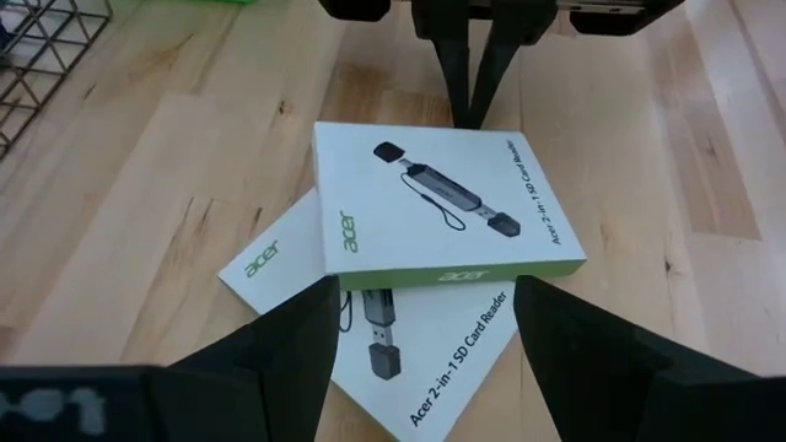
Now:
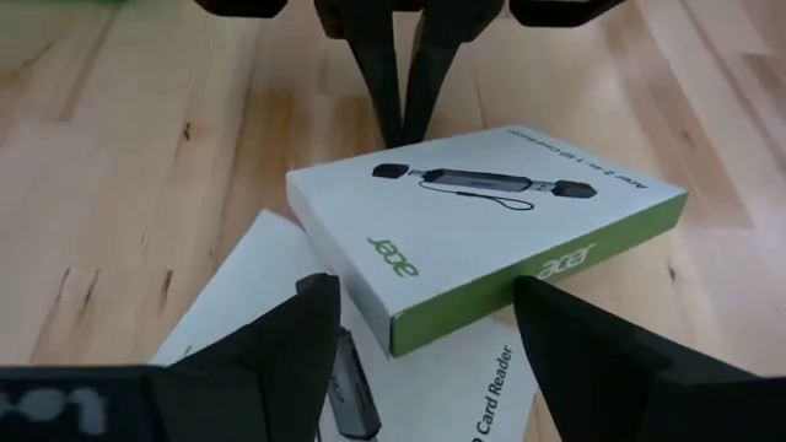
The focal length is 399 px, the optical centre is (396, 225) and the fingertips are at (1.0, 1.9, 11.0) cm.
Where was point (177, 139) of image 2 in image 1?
[274, 112]
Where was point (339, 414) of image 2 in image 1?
[367, 307]
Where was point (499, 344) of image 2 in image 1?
[495, 288]
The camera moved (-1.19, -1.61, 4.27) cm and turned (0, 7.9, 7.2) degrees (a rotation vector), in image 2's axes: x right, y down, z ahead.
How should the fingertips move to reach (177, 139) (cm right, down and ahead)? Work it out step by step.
In image 1: (274, 112)
Lens distortion: small
Without the rotation = (274, 112) rotated by (0, -7.9, -7.2) degrees = (197, 126)
Shift in x = 197 - 177 = 20 px
Pixels from centre = 197 - 396 = -199 px
Depth = (focal length * move right - pixels from centre * move ahead) / shift = (399 * (-1.19) - (-199) * 4.27) / 20 = (-474.81 - (-849.73)) / 20 = 374.92 / 20 = 18.7 cm
Right of the camera = (x - centre x) * depth / focal length = (177 - 396) * 18.7 / 399 = -10.3 cm
Down from the camera = (y - centre y) * depth / focal length = (139 - 225) * 18.7 / 399 = -4.0 cm
Offset = (right, down, depth) - fingertips = (-10.3, -4.0, 18.7) - (1.0, 1.9, 11.0) = (-11.3, -5.9, 7.7) cm
Between the fingers? no
